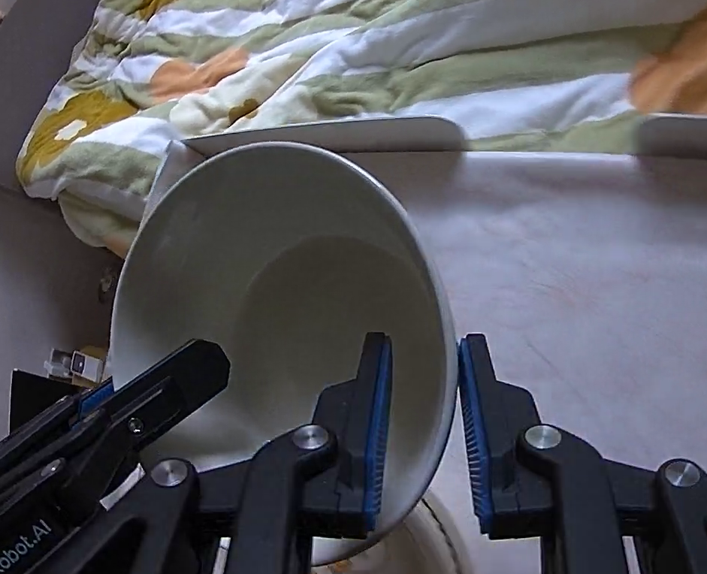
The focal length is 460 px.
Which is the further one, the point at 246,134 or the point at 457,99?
the point at 457,99

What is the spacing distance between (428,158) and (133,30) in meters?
1.038

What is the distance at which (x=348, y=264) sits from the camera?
0.143 m

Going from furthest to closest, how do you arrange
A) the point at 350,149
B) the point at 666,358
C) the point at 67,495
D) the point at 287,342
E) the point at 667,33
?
the point at 667,33
the point at 350,149
the point at 666,358
the point at 287,342
the point at 67,495

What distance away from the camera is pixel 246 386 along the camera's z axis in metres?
0.157

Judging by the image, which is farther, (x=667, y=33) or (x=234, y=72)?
(x=234, y=72)

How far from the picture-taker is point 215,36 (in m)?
0.834

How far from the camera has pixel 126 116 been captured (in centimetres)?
82.9

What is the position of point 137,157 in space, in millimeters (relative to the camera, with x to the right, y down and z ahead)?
(-356, -195, 665)

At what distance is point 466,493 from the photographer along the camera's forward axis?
0.230 meters

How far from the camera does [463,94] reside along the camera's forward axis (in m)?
0.506

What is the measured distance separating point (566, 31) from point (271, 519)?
0.575 m

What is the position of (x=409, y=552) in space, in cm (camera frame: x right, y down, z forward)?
(2.4, 14.0, 21.1)

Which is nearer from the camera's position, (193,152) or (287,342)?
(287,342)

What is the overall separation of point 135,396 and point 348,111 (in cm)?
55.5

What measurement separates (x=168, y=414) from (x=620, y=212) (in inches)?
9.28

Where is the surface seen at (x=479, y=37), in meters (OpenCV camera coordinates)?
(0.149, -0.305, 0.489)

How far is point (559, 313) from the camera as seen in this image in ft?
0.752

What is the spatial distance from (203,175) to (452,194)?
7.41 inches

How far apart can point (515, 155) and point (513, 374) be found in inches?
5.09

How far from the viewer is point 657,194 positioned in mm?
210

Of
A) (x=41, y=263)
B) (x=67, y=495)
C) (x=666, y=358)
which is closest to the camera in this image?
(x=67, y=495)

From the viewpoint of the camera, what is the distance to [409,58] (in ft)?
1.801
